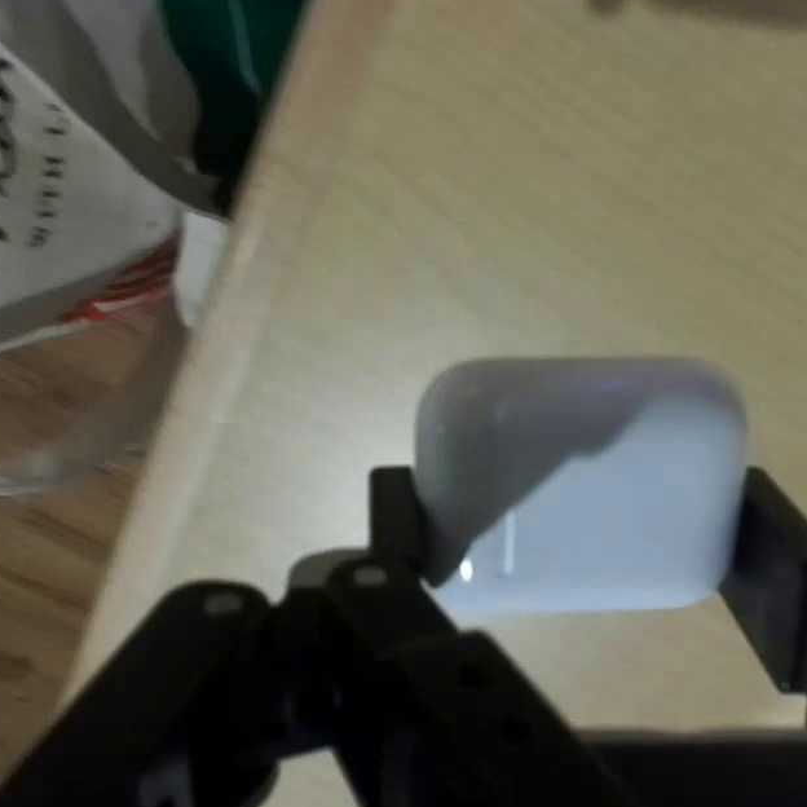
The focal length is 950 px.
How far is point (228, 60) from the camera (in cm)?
41.0
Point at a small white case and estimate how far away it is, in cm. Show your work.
Pixel: (590, 486)
Endpoints: (416, 491), (744, 486)
Size in pixels = √((744 − 416)² + (491 − 486)²) = 328 px
True size ≈ 5.3 cm
Distance = focal length × true size ÷ size in pixels = 950 × 5.3 ÷ 328 = 15.4 cm
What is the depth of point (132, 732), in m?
0.094
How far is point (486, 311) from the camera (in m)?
0.281
